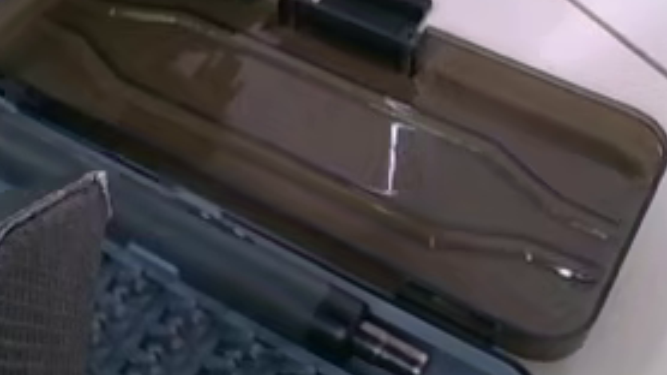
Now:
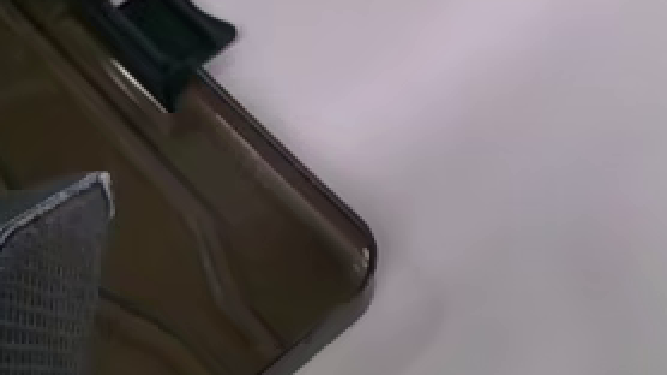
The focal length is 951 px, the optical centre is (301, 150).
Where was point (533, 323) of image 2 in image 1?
out of view
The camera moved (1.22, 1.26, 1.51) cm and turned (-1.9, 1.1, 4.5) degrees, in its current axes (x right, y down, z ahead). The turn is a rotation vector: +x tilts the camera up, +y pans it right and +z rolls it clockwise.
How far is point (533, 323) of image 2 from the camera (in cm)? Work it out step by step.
In image 1: out of view, so can't triangulate
Depth by eye ≈ 21.5 cm
